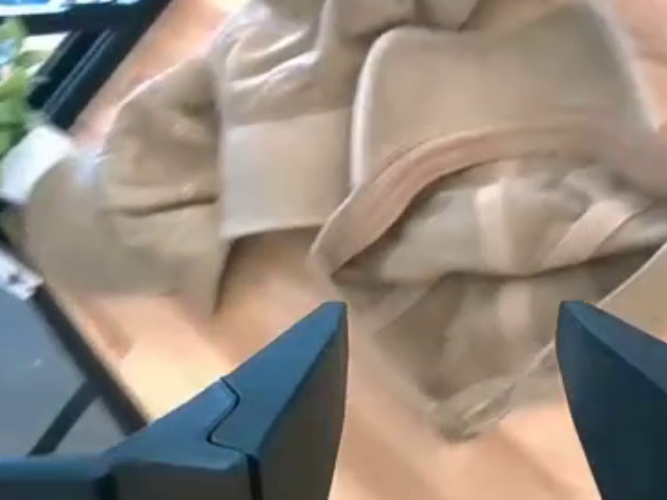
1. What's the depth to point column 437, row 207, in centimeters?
Its depth is about 33.6 cm.
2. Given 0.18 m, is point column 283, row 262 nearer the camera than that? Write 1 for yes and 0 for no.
0
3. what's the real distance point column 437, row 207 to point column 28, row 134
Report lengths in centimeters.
About 32.7 cm apart.
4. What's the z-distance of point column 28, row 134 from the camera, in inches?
18.8 in or so.
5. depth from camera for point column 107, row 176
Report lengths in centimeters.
Looks like 46.0 cm.
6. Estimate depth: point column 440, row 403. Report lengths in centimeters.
Roughly 31.2 cm from the viewpoint.
